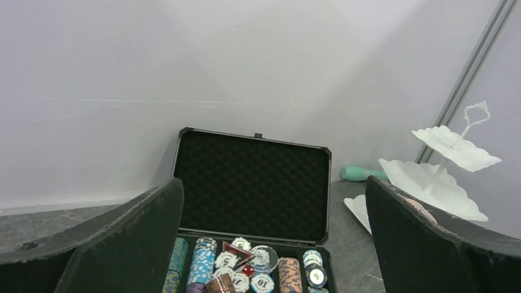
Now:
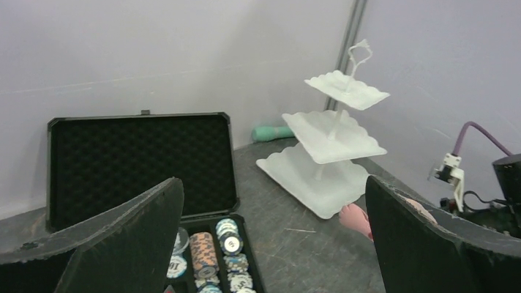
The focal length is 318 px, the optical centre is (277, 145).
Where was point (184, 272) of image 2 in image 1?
[271, 292]
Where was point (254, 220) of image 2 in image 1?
[336, 258]
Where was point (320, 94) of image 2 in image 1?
[418, 146]
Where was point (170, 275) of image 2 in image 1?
[258, 291]
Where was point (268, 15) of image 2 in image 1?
[382, 63]
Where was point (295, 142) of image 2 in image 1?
hidden
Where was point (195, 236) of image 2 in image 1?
[285, 260]
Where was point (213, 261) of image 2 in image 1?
[299, 289]
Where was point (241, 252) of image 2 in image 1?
[324, 287]
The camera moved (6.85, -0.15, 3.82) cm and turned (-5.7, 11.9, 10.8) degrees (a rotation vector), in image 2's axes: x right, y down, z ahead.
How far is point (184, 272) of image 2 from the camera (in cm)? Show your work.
In image 1: (271, 292)
Lens distortion: small
Corrected for the turn = (271, 292) rotated by (5.7, -11.9, -10.8) degrees = (230, 262)
Parallax in x = 230 - 184 = 46 px
Pixels from centre = 230 - 277 = -47 px
Depth = (focal length * move right - pixels from centre * move ahead) / parallax = (318 * 6.85 - (-47) * 3.82) / 46 = (2178.3 - (-179.54)) / 46 = 2357.84 / 46 = 51.3 cm
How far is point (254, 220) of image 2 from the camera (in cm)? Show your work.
In image 1: (336, 258)
Lens distortion: small
Corrected for the turn = (336, 258) rotated by (5.7, -11.9, -10.8) degrees = (285, 215)
Parallax in x = 285 - 254 = 31 px
Pixels from centre = 285 - 277 = 8 px
Depth = (focal length * move right - pixels from centre * move ahead) / parallax = (318 * 6.85 - 8 * 3.82) / 31 = (2178.3 - 30.56) / 31 = 2147.74 / 31 = 69.3 cm
